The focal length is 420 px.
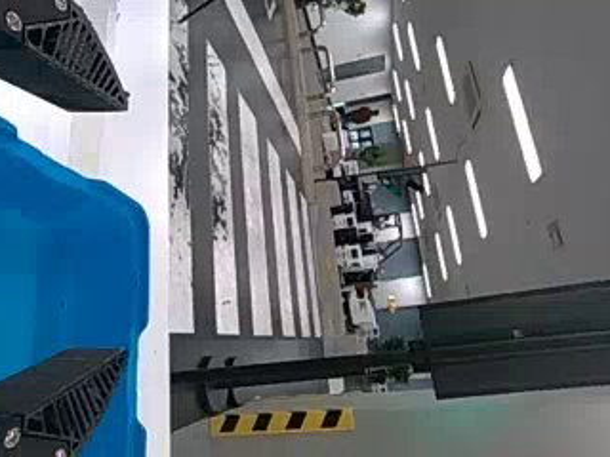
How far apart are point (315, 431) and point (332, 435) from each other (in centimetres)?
9.2

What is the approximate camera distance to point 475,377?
146.6 centimetres

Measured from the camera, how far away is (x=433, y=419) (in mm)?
2070

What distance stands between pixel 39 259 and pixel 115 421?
0.160 metres

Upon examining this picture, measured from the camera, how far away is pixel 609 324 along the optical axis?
4.702ft

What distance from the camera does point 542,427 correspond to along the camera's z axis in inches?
77.40

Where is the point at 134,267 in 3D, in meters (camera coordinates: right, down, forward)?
(-0.162, 0.037, 0.383)

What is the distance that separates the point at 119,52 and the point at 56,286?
344mm

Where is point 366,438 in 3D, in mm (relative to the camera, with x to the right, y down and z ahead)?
(308, 1063, 2104)

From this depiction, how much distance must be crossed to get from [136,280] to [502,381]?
144.2 cm

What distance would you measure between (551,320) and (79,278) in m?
1.558

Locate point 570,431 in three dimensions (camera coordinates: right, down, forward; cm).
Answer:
(119.9, 92.0, 194.3)

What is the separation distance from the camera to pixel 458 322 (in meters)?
1.532

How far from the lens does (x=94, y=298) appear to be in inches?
14.71

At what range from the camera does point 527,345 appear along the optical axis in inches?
56.32

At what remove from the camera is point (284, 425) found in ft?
7.288

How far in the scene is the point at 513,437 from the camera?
1.978 m

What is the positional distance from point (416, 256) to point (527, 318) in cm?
831.2
